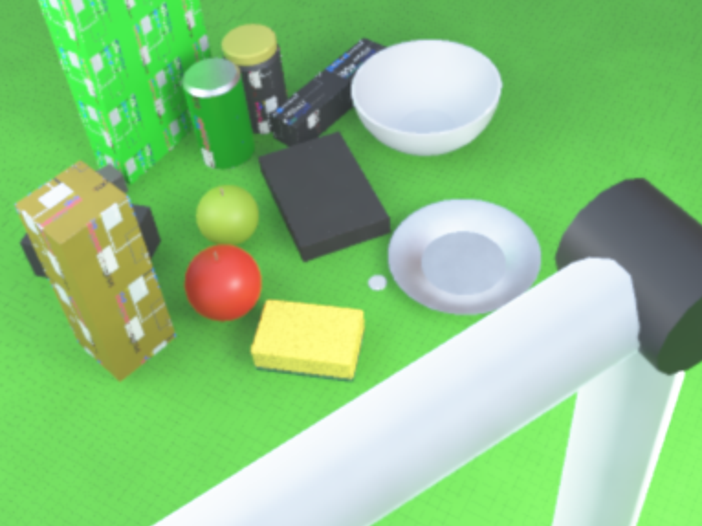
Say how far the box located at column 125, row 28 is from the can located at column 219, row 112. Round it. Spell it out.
five inches
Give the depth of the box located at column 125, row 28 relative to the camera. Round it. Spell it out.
forty inches
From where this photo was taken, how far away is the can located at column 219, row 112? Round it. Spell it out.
forty-two inches
